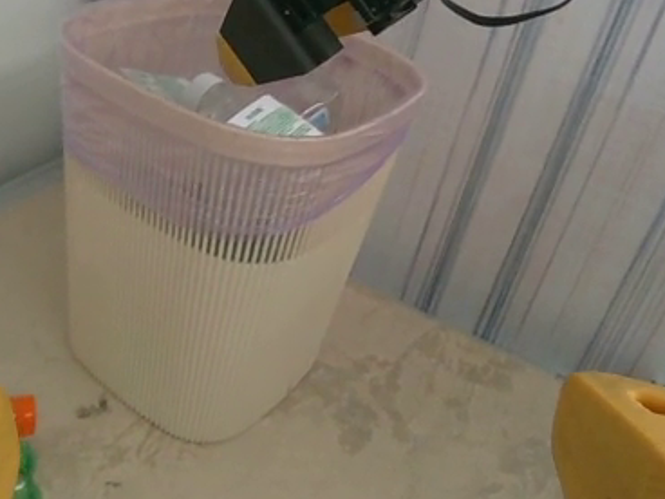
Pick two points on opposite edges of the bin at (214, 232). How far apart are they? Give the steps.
Real size ≈ 23.3 cm
Opposite edges: (66, 152), (349, 267)
Apparent size = √((349 − 66)² + (267 − 152)²) = 305 px
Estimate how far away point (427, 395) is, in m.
0.674
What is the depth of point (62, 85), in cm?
48.9
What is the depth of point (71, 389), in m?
0.600
